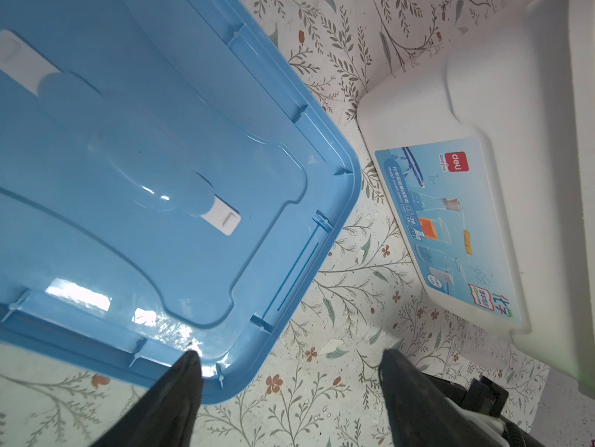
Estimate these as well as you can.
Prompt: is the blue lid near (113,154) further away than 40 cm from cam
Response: Nope.

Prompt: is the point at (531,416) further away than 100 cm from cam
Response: Nope.

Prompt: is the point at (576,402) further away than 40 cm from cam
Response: Yep.

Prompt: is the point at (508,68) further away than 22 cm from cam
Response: Nope.

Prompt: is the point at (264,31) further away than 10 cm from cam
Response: Yep.

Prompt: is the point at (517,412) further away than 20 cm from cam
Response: Yep.

